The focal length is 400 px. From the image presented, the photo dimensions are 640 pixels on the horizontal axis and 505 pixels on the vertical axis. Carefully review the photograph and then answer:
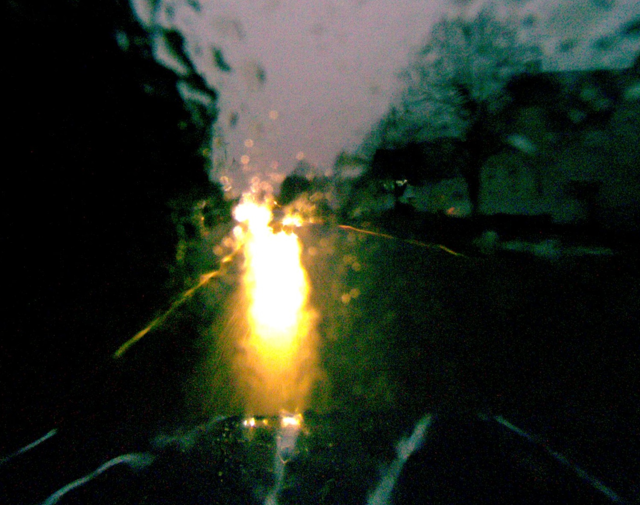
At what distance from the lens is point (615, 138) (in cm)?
1951

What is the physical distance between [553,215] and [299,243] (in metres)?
14.4

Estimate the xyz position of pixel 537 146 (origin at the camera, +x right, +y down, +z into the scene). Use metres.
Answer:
(13.16, -6.45, 24.87)

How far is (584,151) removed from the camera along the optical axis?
24973mm

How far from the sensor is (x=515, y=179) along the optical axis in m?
27.8

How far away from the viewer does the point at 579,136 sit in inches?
979

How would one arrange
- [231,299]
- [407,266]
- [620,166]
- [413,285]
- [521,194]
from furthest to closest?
[521,194] > [620,166] > [407,266] > [413,285] > [231,299]

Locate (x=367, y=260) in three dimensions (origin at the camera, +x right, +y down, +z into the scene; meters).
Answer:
(1.40, 0.23, 12.39)

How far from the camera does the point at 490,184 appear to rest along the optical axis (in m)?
31.3

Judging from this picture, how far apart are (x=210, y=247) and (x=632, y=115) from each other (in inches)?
770

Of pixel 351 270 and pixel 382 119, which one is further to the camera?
pixel 382 119

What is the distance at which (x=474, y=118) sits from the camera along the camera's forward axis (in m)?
20.1

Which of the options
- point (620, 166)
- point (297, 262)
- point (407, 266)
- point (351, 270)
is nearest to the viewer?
point (351, 270)

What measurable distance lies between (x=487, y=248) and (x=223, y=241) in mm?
12070

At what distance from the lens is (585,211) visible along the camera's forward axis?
74.2 feet

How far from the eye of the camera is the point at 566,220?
74.3 feet

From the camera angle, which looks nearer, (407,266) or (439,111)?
(407,266)

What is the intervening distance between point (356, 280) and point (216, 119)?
9860 millimetres

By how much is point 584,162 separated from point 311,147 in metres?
26.0

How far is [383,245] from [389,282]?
8214 mm

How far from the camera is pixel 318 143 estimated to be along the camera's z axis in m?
43.6

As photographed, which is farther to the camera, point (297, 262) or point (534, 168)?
point (534, 168)

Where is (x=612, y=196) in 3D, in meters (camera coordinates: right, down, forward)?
(13.92, -2.74, 20.02)
